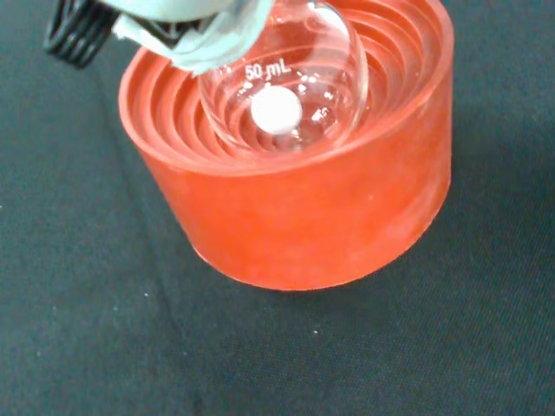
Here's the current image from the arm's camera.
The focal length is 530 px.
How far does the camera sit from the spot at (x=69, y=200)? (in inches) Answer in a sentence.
The spot at (x=69, y=200) appears at a camera distance of 8.0 in.
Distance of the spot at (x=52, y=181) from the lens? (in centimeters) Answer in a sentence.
From the viewpoint of this photo, the spot at (x=52, y=181) is 21.3 cm away.
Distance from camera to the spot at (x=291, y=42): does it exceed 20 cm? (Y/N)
N
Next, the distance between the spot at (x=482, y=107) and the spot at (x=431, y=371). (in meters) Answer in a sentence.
The spot at (x=482, y=107) and the spot at (x=431, y=371) sit about 0.100 m from each other.
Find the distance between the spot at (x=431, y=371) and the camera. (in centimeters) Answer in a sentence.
The range from the camera to the spot at (x=431, y=371) is 13.5 cm.
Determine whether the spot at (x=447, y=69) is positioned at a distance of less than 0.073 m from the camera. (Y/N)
N
